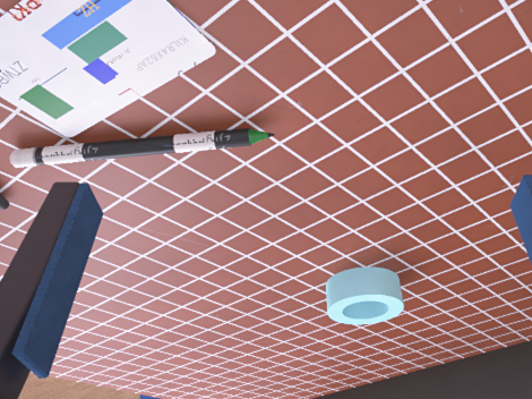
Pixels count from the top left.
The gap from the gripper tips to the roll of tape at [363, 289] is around 21.7 centimeters.
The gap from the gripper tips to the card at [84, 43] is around 11.1 centimeters.
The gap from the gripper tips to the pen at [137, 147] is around 12.0 centimeters.
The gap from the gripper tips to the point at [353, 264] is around 21.7 centimeters.
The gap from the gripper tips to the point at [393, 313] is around 25.2 centimeters.
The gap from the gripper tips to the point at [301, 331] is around 32.8 centimeters.
